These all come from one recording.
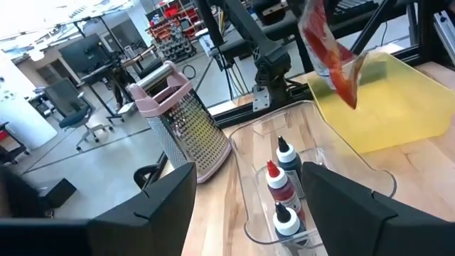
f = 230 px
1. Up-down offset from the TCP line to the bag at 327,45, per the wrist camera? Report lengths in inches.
up 2.2
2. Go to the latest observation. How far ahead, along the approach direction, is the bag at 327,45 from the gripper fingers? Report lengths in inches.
8.5
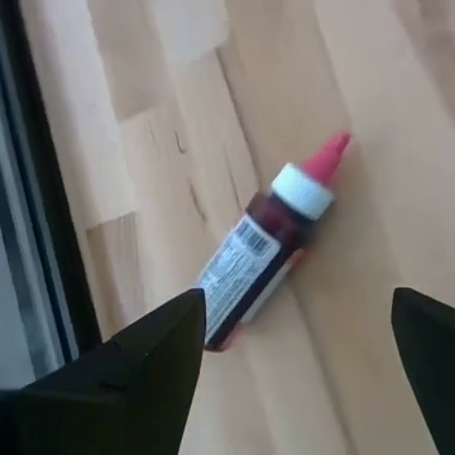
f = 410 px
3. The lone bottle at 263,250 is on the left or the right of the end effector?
left
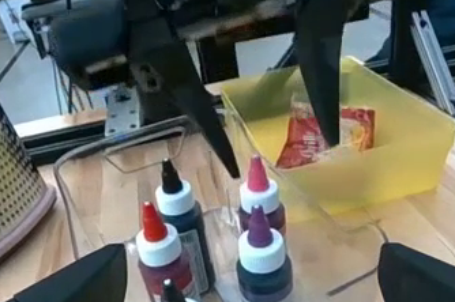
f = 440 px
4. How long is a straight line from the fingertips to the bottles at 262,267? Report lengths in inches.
6.0
